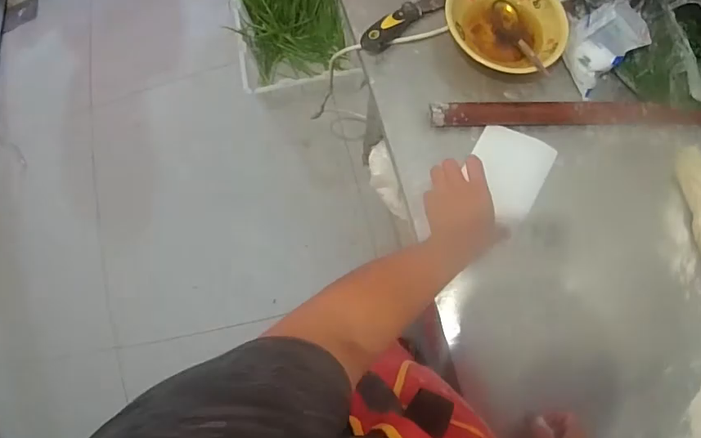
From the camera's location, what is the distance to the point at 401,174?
0.639 metres

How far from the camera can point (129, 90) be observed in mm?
1563

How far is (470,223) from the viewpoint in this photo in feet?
1.763

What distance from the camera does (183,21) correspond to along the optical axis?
1598 millimetres

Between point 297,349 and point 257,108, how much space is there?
1.286 meters

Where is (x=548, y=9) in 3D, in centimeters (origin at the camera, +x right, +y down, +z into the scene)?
(28.4, -29.1, 62.9)

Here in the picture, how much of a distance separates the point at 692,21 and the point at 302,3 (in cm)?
114.5

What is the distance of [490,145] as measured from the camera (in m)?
0.629

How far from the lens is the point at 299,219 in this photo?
1410 mm

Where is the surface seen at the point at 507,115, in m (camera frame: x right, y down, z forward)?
(0.205, -0.132, 0.621)

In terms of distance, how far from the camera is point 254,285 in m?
1.418

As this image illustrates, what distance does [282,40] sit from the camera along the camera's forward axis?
147.9 centimetres

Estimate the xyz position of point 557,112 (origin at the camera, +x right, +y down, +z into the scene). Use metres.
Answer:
(0.276, -0.137, 0.617)

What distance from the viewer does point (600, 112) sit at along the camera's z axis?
61.7 cm
